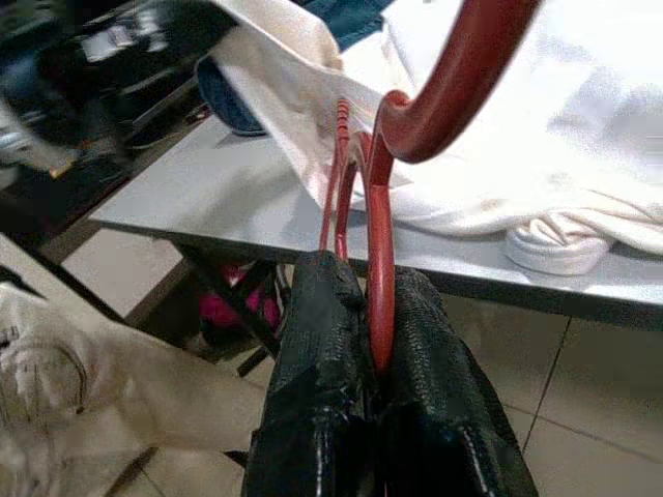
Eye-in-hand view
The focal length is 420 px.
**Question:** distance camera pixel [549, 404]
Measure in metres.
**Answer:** About 0.818 metres

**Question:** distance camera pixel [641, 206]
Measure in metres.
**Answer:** About 0.158 metres

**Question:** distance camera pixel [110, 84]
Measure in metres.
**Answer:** About 0.181 metres

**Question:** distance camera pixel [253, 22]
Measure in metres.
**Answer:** About 0.192 metres

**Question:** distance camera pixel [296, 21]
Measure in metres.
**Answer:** About 0.211 metres

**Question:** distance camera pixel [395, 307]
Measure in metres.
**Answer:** About 0.072 metres

